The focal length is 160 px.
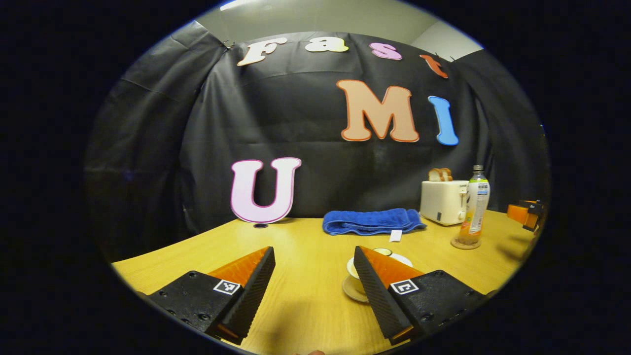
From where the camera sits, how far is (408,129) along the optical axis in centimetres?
65.0

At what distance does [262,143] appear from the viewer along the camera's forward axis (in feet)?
2.354

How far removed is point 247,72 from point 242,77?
4.9cm

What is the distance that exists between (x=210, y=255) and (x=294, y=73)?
37.10 inches

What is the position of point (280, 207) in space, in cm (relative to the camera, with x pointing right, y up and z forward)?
(-14.5, -13.6, 64.1)

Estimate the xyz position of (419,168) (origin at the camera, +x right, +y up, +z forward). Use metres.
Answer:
(0.531, 0.063, 0.681)

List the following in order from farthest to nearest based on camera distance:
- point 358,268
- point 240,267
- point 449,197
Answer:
point 449,197
point 358,268
point 240,267

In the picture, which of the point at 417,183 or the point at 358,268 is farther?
the point at 417,183

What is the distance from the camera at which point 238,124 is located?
0.707m

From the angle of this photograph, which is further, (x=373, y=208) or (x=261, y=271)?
(x=373, y=208)

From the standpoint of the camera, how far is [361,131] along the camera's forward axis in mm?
651

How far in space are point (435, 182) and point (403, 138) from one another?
0.908ft

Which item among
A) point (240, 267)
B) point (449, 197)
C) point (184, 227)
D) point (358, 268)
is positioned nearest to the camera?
point (240, 267)

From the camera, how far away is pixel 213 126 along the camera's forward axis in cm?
67.5

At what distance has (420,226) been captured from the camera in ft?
1.443

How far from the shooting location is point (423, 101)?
63.5cm

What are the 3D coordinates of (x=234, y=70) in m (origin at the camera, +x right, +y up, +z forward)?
(-0.520, 0.802, 0.686)

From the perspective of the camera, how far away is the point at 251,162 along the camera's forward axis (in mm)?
707

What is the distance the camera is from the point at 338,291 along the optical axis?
0.656ft

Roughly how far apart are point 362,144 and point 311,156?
9.39 inches

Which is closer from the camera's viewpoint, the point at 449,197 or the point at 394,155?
the point at 449,197

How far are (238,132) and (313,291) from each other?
80.1 cm

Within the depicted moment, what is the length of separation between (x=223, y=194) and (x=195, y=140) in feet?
1.222
